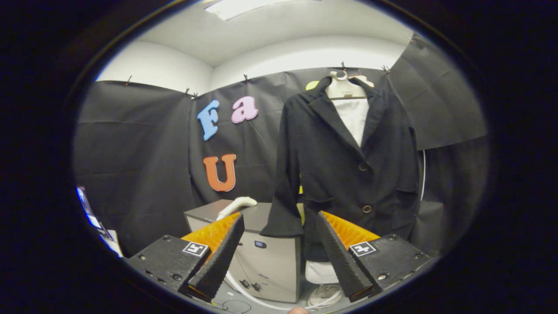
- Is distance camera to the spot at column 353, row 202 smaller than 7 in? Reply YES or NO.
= NO.
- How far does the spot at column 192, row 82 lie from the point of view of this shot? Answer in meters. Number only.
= 1.062
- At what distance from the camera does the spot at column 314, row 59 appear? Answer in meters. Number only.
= 0.950
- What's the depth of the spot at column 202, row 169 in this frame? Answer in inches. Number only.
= 37.9
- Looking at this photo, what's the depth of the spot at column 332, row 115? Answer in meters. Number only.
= 0.332
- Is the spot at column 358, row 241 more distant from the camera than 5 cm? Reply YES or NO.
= YES.
